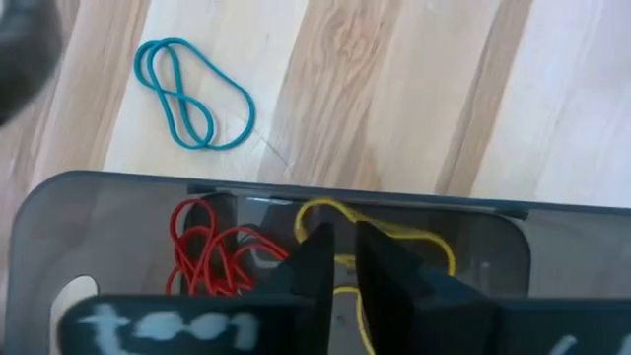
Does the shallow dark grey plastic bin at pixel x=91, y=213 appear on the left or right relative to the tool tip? left
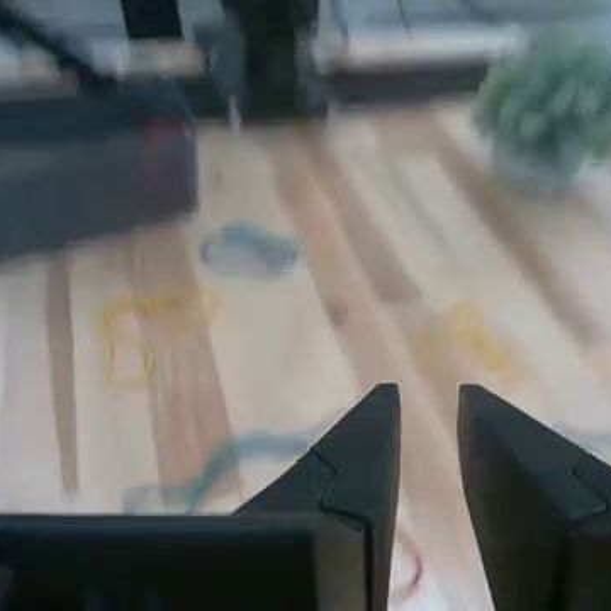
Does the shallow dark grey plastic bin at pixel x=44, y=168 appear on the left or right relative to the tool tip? left
